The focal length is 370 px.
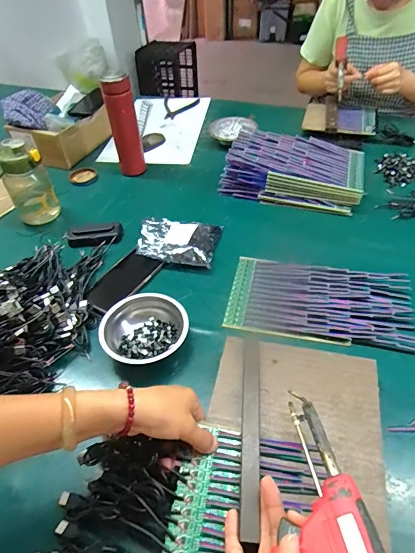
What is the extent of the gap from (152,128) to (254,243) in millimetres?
527

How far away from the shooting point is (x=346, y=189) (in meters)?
0.747

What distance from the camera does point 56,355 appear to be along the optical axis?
0.549m

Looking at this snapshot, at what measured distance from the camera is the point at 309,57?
3.701 feet

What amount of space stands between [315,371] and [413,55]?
37.92 inches

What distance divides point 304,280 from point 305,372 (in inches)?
7.70

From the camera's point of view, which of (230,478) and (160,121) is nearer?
(230,478)

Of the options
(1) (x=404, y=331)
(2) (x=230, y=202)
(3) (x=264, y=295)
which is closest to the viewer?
(1) (x=404, y=331)

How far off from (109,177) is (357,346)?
70.5 cm

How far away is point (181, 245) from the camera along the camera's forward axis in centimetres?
69.5

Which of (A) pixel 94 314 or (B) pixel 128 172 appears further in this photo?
(B) pixel 128 172

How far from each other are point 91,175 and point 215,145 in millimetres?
330

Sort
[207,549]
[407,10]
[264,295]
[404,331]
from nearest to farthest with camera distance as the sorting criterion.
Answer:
[207,549] < [404,331] < [264,295] < [407,10]

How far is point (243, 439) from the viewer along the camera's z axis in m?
0.415

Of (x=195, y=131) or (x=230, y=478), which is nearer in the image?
(x=230, y=478)

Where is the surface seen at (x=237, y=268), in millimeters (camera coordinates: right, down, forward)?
(54, -15, 675)

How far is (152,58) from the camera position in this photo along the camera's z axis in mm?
2315

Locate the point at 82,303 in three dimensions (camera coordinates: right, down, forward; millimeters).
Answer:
(-207, 45, 611)

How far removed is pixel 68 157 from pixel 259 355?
2.518ft

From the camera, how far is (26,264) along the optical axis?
679 millimetres

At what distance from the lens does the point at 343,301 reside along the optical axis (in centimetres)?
60.2

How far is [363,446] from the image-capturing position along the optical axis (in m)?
0.418

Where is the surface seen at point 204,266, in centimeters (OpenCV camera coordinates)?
(-0.6, -1.9, 67.7)
